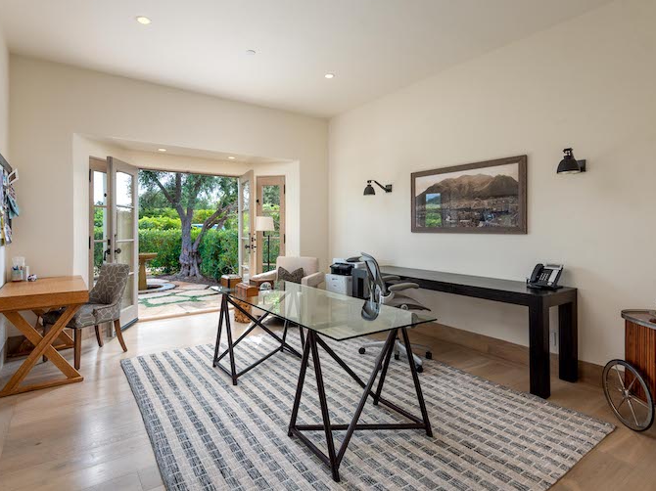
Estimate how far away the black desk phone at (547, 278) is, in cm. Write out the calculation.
Edge pixels: (526, 279), (560, 279)
Physical size parallel to the image plane ≈ 27.3 cm
Size in the image = 560 − 526 = 34 px
Focal length ≈ 380 px
Depth = focal length × physical size ÷ size in the image = 380 × 27.3 ÷ 34 = 305.1 cm
